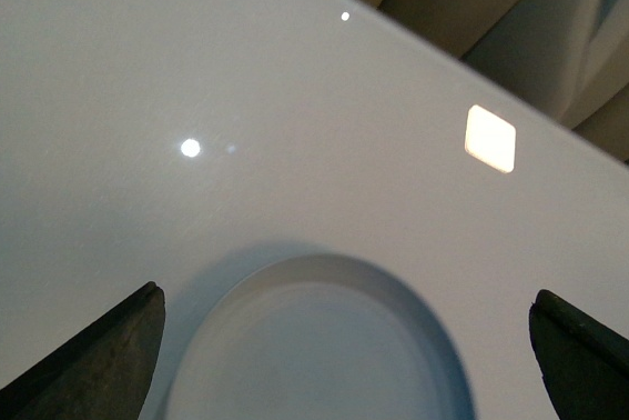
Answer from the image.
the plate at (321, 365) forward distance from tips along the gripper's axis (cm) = 11.3
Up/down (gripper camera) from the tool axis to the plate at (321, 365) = down
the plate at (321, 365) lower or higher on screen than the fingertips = lower
